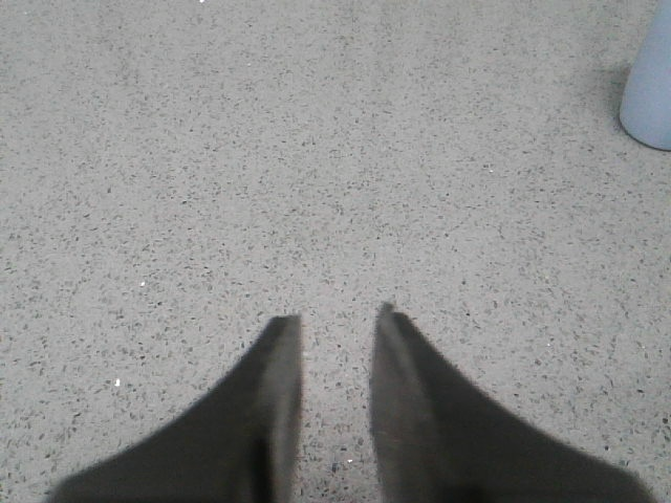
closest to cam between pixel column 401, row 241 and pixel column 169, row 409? pixel column 169, row 409
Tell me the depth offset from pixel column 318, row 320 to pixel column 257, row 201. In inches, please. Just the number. 1.9
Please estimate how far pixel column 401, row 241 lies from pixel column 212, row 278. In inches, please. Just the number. 4.3
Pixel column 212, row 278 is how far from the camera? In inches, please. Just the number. 11.3
